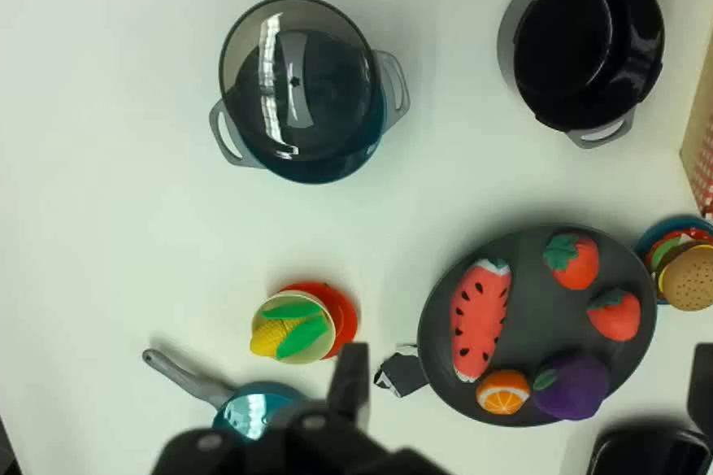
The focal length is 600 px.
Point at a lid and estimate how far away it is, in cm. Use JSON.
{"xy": [296, 67], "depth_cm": 41.2}
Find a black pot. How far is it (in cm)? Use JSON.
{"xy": [581, 39], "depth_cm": 50.5}
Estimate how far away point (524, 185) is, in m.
0.572
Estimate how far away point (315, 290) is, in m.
0.595
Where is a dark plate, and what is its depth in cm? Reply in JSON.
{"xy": [549, 328], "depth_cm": 63.7}
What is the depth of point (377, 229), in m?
0.583
